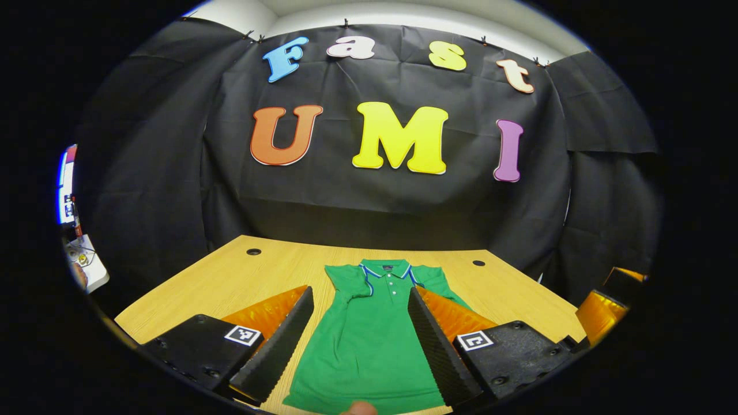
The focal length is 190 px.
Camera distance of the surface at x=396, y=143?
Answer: 61 cm
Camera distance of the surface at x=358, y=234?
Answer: 68 cm
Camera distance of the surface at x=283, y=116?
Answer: 57 cm
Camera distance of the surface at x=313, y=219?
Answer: 66 cm
